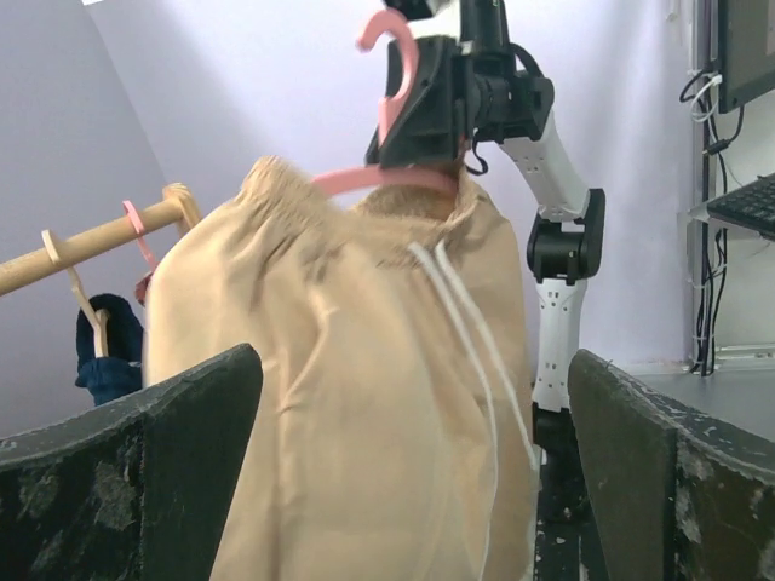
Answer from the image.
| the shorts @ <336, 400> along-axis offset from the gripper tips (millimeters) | 48 |
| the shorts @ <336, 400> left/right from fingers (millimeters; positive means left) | +46 |
